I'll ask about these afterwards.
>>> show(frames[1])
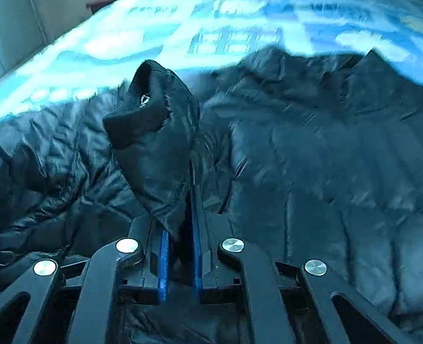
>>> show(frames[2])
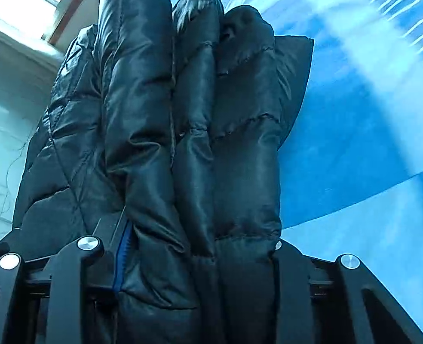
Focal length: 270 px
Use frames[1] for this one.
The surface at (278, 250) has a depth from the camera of 16 centimeters.
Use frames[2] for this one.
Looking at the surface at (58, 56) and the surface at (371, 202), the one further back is the surface at (58, 56).
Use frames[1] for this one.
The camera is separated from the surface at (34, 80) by 38 centimeters.
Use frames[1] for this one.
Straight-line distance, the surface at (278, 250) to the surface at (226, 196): 5 centimeters.
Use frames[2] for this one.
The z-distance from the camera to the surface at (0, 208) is 153 centimeters.
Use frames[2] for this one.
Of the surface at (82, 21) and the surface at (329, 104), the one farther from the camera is the surface at (82, 21).
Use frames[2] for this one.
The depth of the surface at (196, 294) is 9 centimeters.
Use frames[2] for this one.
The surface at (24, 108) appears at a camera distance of 189 centimeters.
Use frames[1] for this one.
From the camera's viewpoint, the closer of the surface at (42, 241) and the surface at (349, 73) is the surface at (42, 241).
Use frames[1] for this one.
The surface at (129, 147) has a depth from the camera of 9 centimeters.
